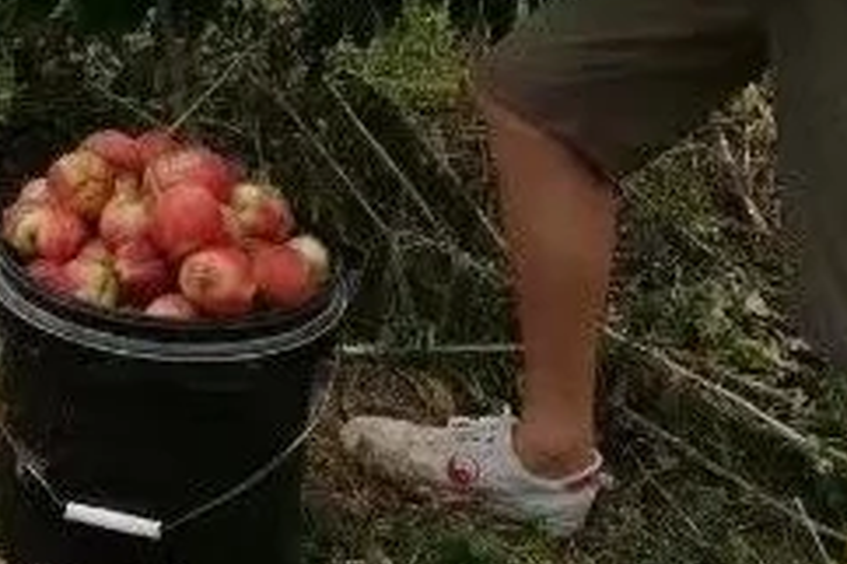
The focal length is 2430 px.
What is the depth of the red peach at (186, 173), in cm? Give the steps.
Edges: (144, 165), (240, 178)
Actual size ~ 10.1 cm
Size in the image = sqrt((240 - 144)**2 + (178 - 165)**2) = 97 px
Depth = focal length * actual size / size in the image = 2430 * 10.1 / 97 = 253.0 cm
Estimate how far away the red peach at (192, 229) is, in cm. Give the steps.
Edges: (178, 181), (178, 267)
Actual size ~ 8.8 cm
Size in the image = 267 - 181 = 86 px
Depth = focal length * actual size / size in the image = 2430 * 8.8 / 86 = 248.7 cm
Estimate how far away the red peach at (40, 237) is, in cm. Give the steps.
Edges: (3, 233), (87, 233)
Actual size ~ 8.9 cm
Size in the image = 87 - 3 = 84 px
Depth = focal length * actual size / size in the image = 2430 * 8.9 / 84 = 257.5 cm
